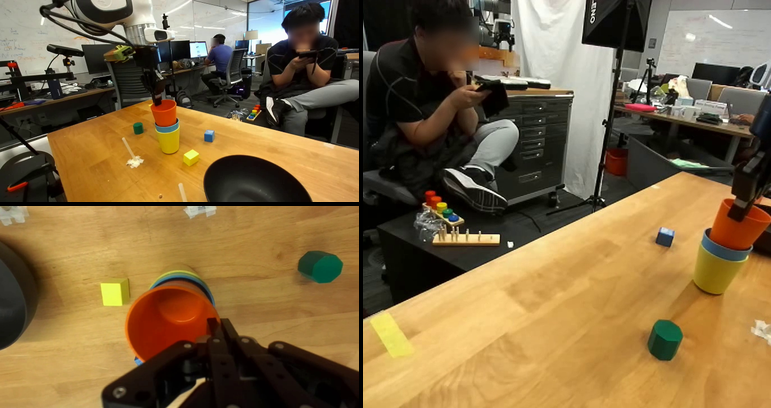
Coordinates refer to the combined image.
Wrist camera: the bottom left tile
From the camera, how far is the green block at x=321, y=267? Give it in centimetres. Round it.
27 cm
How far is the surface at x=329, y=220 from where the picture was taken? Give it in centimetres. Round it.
28 cm
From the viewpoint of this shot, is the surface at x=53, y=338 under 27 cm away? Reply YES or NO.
NO
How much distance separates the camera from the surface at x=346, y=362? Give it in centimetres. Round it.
38 cm
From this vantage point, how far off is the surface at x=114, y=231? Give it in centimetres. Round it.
28 cm
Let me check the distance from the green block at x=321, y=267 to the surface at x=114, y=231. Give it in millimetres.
281 mm
